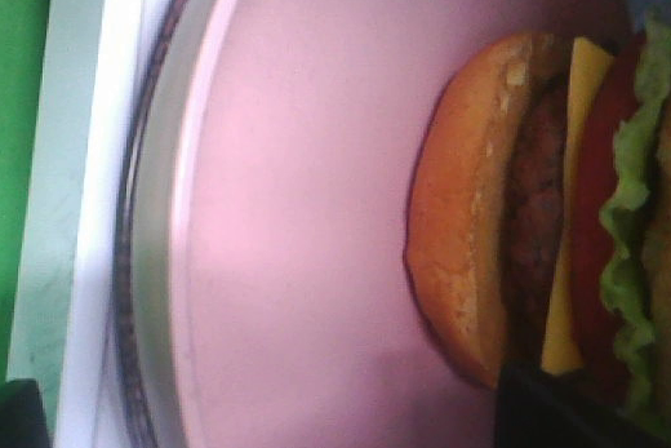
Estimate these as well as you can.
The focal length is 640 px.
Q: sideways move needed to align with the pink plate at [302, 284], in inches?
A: Right: 0.4 in.
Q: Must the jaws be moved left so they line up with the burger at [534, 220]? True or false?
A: False.
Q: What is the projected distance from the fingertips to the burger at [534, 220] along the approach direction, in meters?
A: 0.051 m.
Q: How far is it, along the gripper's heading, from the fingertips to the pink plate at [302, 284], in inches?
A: 1.8 in.
